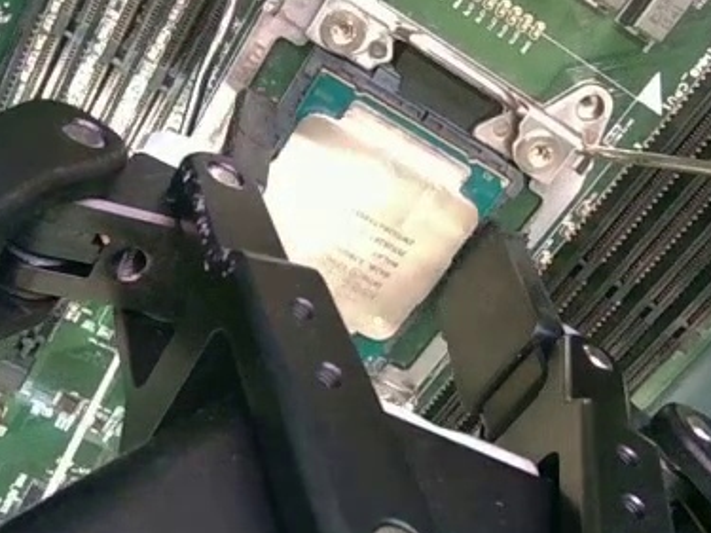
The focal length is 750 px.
Find the distance between the point at <29, 397> and the camera. Give it in mm. Roughly is fine. Digits only.
=> 186
From the point at <575, 342>, how far is the point at <444, 444>? Give it in mm. Roughly is fine. Digits only.
=> 42
What distance separates the point at <638, 367> from the point at <323, 200>? Give it in mm. Roughly is fine. Digits only.
=> 89
How much more remote from the camera is the point at <323, 200> than the point at <444, 444>? Give it in mm. Roughly is fine. Digits only.
=> 66
Is it more than 70 mm from the camera to the point at <575, 342>? Return a boolean.
=> True
In the actual world, the point at <29, 397> is how far from the point at <167, 435>? Give it in mm. Roughly is fine. Digits only.
=> 132
checking depth order, the point at <539, 55> or the point at <167, 435> nearer the camera?
=> point at <167, 435>
Let me know the depth of the point at <638, 367>. Give it in mm. Roughly is fine. Digits only.
=> 185
